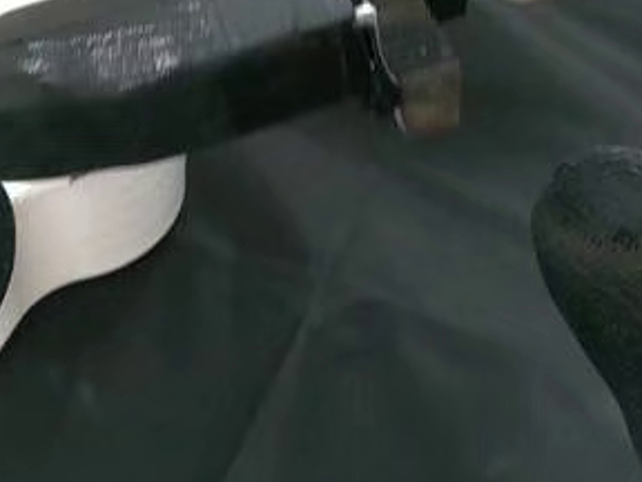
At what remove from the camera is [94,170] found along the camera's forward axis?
0.381 ft

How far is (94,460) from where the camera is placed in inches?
7.76

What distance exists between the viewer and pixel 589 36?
0.29m

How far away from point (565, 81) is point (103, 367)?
157 mm

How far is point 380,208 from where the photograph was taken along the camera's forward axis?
24.2cm

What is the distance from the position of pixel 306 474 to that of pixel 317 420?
12 millimetres

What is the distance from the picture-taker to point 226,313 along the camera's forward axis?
0.726ft

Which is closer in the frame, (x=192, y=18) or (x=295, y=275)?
(x=192, y=18)

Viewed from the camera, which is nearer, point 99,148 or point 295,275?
point 99,148

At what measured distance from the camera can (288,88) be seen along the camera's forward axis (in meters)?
0.12

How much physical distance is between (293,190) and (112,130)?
13.8cm

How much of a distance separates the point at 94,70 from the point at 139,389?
0.12 m

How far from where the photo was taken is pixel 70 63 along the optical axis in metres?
0.10

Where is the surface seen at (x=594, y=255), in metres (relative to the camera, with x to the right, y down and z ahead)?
(0.027, 0.001, 0.095)

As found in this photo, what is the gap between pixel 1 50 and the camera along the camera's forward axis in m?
0.10

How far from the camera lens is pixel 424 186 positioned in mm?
247

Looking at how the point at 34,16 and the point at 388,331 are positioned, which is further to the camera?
the point at 388,331

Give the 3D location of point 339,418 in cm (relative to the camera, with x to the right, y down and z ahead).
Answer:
(0.3, 3.8, 20.5)

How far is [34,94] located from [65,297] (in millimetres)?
126

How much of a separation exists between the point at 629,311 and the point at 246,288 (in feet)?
0.47

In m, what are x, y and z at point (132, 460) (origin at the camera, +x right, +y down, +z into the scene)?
(-0.041, 0.047, 0.198)
